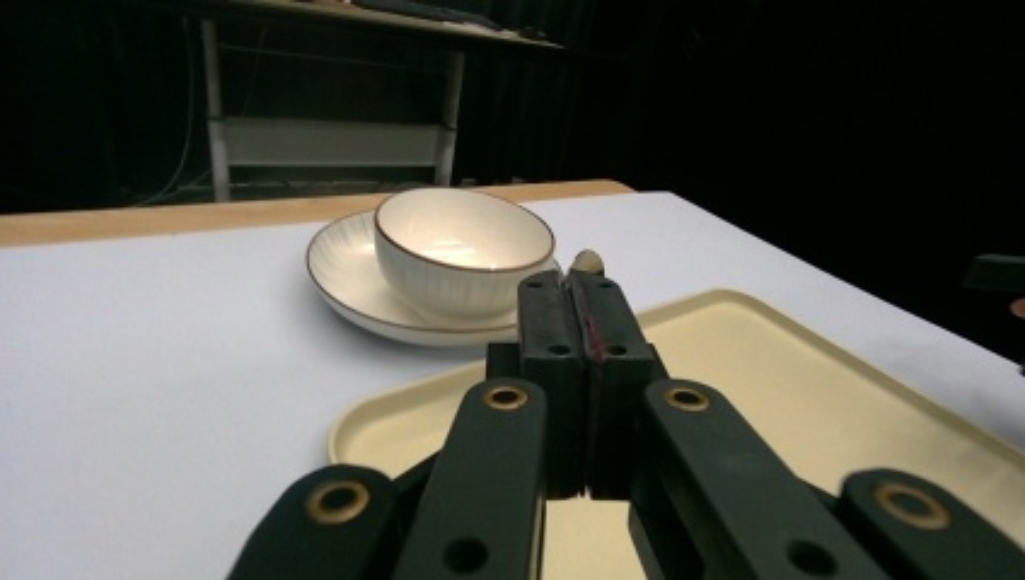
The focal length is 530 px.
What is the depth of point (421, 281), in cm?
30.1
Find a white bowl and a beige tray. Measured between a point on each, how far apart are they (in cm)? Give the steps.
White bowl: at (460, 240), depth ~ 38.2 cm
Beige tray: at (842, 419), depth ~ 35.6 cm
Offset across the image ~ 29.1 cm
Depth offset = 38.2 - 35.6 = 2.6 cm
Total distance = sqrt(offset across the image**2 + depth offset**2) = sqrt(29.1**2 + 2.6**2) = 29.2 cm
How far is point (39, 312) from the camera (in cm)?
30.0
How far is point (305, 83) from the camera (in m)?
1.678
